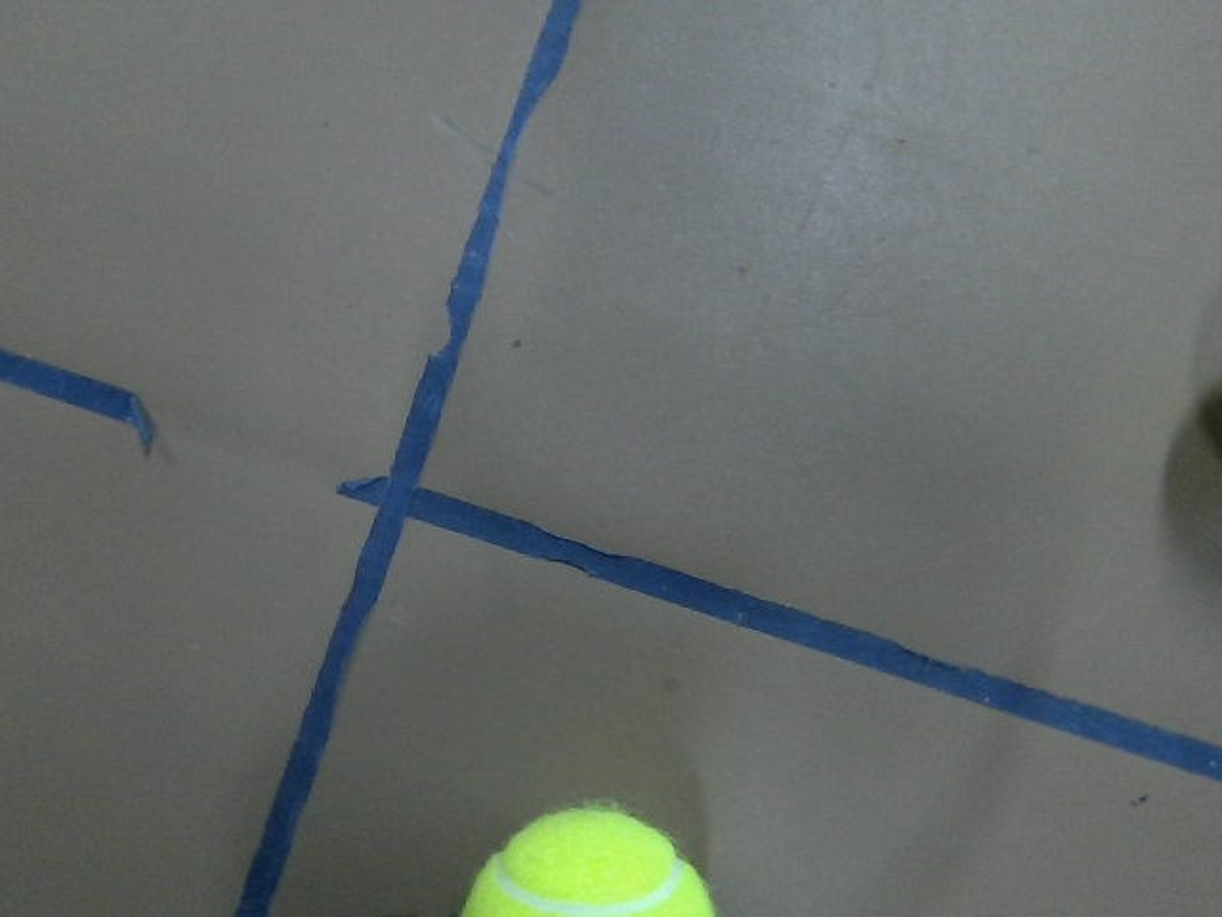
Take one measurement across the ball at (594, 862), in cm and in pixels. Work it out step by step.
Real span: about 5.4 cm
Edge pixels: (487, 862), (686, 862)
Span in the image = 686 - 487 = 199 px
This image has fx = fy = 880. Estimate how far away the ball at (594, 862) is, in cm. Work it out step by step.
Distance = focal length * real span / span in the image = 880 * 5.4 / 199 = 23.9 cm
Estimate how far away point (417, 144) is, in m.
0.287
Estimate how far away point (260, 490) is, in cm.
28.2
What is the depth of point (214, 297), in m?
0.287
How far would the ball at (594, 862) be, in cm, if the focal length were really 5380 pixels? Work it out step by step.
Distance = focal length * real span / span in the image = 5380 * 5.4 / 199 = 146.0 cm
